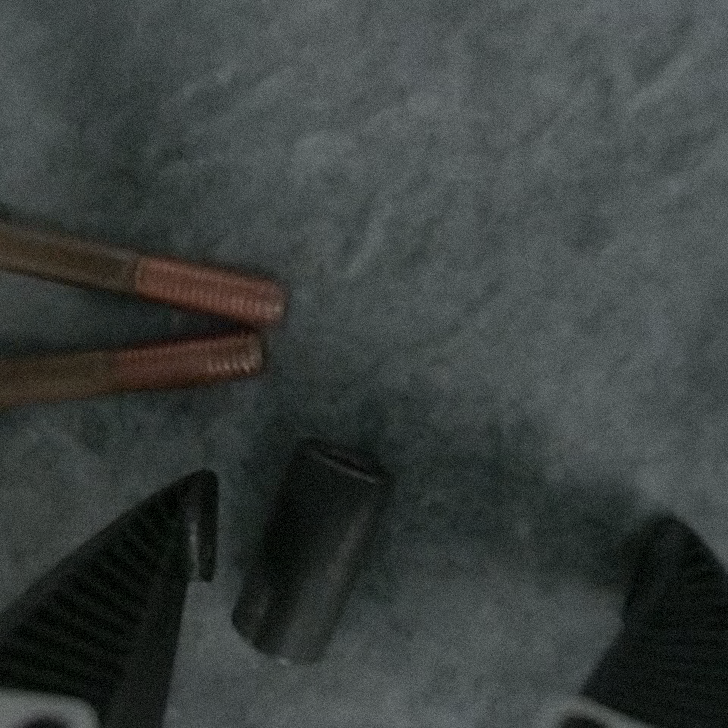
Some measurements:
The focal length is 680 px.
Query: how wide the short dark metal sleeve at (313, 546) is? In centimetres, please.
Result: 1.8 cm
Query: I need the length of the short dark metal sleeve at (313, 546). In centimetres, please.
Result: 3.9 cm
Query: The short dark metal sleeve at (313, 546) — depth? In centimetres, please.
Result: 11.9 cm
